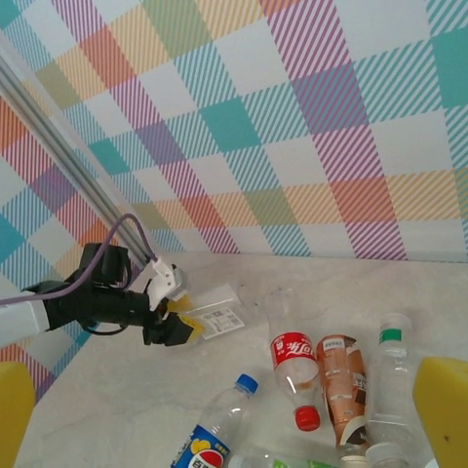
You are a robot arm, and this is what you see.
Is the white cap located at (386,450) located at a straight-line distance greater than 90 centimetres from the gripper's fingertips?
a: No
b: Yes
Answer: a
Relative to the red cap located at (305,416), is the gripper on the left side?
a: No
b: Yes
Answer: b
